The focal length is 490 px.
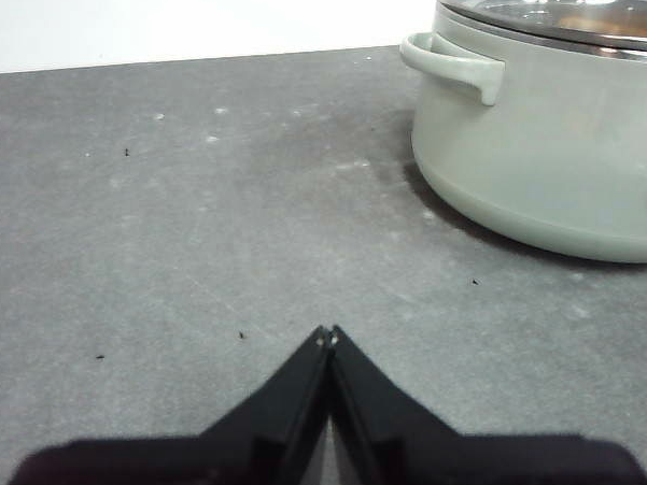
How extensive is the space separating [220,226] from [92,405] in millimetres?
154

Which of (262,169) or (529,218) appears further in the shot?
(262,169)

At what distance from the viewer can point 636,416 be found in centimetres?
22.8

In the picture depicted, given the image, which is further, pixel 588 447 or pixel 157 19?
pixel 157 19

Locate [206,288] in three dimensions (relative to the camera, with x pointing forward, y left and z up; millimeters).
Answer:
(299, 72, -28)

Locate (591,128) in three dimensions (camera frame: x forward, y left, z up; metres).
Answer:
(0.255, -0.140, 0.060)

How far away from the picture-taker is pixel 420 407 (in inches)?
3.47

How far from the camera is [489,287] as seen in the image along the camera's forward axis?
0.301m

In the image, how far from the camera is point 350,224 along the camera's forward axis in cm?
35.7

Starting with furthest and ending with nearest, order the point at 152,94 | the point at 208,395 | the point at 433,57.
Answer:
the point at 152,94 → the point at 433,57 → the point at 208,395

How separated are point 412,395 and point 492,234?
0.503 feet

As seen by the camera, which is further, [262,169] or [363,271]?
[262,169]

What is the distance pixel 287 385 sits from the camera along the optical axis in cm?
9.6

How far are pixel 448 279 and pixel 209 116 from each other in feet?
1.088

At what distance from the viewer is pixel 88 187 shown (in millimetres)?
397

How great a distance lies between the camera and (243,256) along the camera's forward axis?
32.5 cm

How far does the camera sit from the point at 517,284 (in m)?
0.304

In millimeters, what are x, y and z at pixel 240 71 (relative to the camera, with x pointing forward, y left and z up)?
(645, 109, 225)

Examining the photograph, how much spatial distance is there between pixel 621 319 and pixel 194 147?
367 millimetres

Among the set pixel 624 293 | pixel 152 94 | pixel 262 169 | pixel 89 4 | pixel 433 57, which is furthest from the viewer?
pixel 89 4

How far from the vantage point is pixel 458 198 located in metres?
0.336

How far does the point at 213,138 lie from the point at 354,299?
261 mm

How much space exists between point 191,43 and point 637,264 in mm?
606
